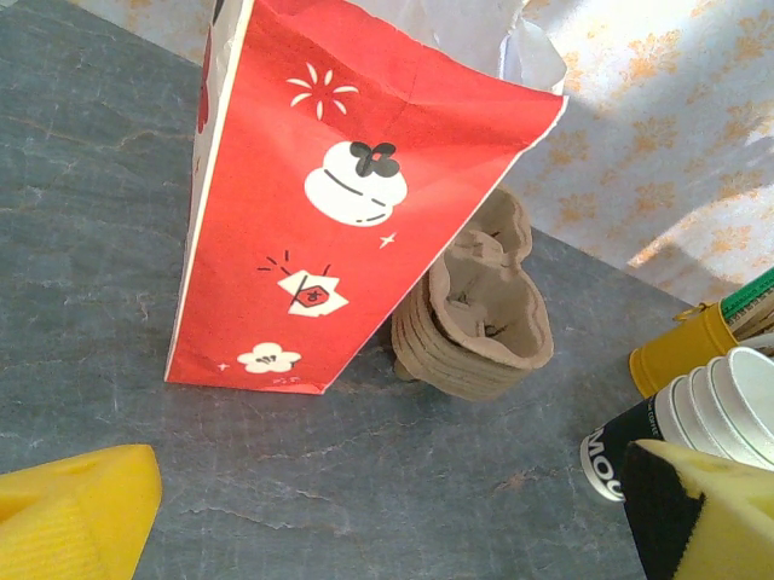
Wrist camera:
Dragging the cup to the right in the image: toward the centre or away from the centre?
away from the centre
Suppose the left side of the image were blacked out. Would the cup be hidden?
no
